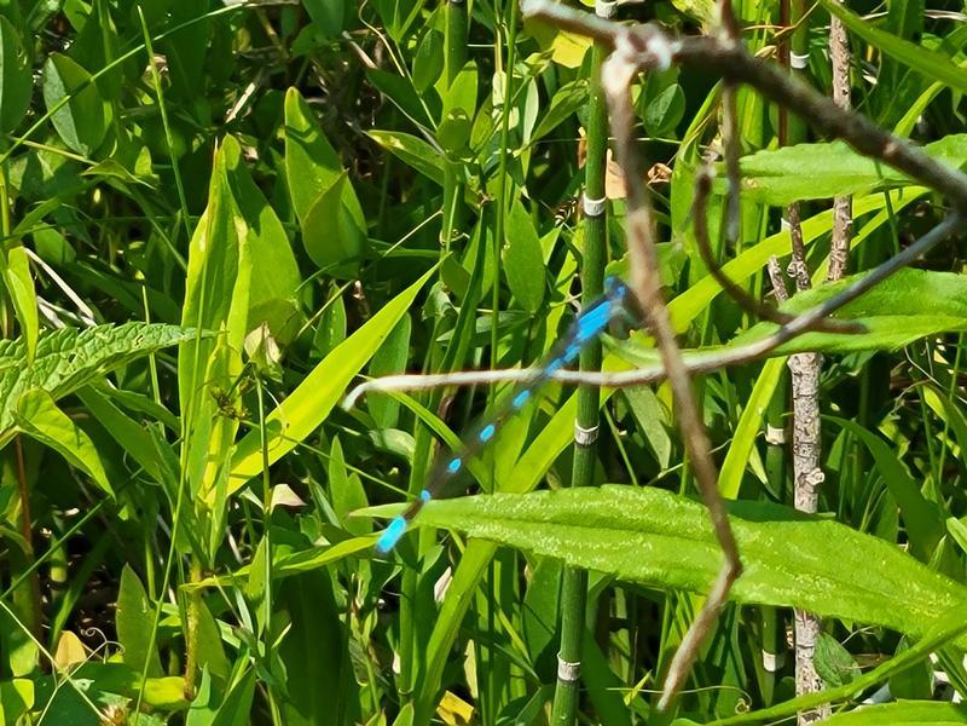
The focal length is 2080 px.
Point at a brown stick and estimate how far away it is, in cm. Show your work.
Position in the image: (665, 344)
Edge pixels: (621, 44), (670, 702)
Apparent span = √((670 − 621)² + (702 − 44)²) = 660 px
True span ≈ 6.6 cm
Distance = focal length × true span ÷ apparent span = 2080 × 6.6 ÷ 660 = 20.8 cm
